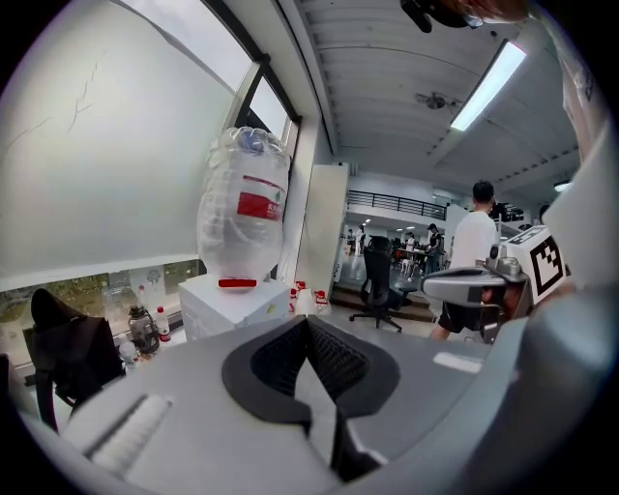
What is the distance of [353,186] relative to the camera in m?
6.865

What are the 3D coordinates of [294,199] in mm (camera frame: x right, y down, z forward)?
(-131, -539, 1650)

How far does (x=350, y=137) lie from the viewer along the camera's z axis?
7.435 feet

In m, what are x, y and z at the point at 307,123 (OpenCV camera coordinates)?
(0.017, -1.602, 1.576)

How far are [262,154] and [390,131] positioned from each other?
2636 millimetres

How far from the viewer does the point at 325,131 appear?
75.63 inches

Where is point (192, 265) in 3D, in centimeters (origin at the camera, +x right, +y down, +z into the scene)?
(-75.7, 13.2, 83.6)

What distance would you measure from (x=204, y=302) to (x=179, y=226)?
2.065 feet

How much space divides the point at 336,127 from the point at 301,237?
6.550ft

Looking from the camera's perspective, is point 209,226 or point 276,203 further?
point 276,203

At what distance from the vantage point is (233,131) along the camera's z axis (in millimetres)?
312

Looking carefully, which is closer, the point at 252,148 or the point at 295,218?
the point at 252,148

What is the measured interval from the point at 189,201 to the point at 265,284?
2.288 feet

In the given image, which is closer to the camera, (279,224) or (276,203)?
(276,203)

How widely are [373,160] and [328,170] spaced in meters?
1.768

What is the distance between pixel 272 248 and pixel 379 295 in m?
1.512

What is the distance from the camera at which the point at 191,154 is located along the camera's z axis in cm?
62.4

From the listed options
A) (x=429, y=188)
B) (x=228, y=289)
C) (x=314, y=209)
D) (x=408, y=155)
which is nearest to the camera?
(x=228, y=289)

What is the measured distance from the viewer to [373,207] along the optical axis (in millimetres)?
6991

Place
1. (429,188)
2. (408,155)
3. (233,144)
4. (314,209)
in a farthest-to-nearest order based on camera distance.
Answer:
(429,188), (408,155), (314,209), (233,144)

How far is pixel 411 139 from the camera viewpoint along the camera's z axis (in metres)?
1.825

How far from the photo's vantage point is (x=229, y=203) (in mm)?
321

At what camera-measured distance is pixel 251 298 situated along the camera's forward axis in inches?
15.44
